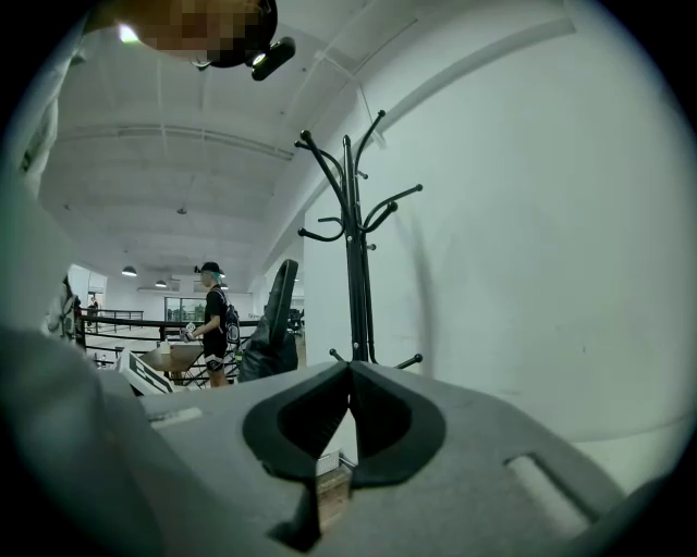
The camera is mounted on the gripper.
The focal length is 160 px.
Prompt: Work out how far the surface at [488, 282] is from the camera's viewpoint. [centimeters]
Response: 39.3 cm.

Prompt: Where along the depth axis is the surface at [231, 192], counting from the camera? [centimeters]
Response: 298.8 cm.

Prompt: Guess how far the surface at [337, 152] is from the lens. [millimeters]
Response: 1146 mm.

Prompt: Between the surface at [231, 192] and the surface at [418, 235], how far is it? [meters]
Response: 4.155 m.

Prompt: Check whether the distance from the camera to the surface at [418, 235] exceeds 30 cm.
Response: Yes.

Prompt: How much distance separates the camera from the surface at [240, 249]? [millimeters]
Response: 5035 mm.

